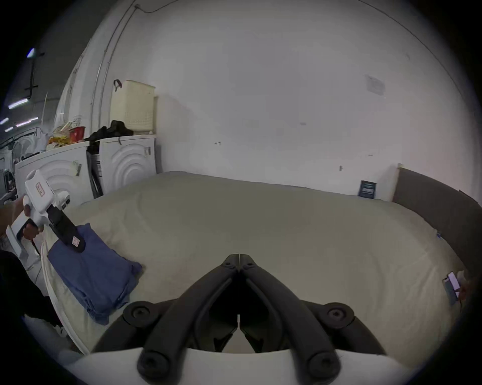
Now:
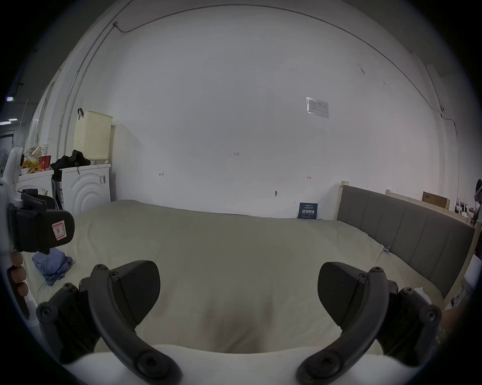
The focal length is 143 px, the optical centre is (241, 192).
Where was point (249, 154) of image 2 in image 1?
[315, 125]
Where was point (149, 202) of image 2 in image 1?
[202, 174]
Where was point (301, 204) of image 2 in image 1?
[362, 181]
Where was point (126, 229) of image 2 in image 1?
[188, 200]
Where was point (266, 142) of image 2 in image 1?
[332, 114]
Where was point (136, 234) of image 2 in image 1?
[204, 205]
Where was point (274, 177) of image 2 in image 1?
[339, 151]
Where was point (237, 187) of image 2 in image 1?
[303, 159]
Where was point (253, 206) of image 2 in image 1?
[318, 180]
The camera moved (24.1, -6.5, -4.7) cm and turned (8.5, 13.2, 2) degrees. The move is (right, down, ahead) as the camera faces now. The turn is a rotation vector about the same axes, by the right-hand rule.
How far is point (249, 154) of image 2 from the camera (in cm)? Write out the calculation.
In image 1: (315, 125)
Lens distortion: too large to triangulate
Depth ≈ 106.9 cm
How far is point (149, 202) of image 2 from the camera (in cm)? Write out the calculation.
In image 1: (202, 174)
Lens distortion: too large to triangulate
Depth ≈ 115.3 cm
